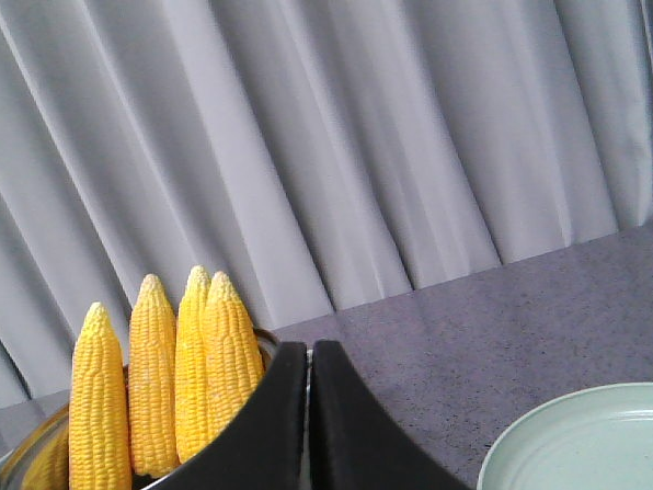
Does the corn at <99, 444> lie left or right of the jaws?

left

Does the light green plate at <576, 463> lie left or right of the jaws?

right

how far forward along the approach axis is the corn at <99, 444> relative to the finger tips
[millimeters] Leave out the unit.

260

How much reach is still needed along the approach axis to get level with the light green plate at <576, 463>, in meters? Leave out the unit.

0.199

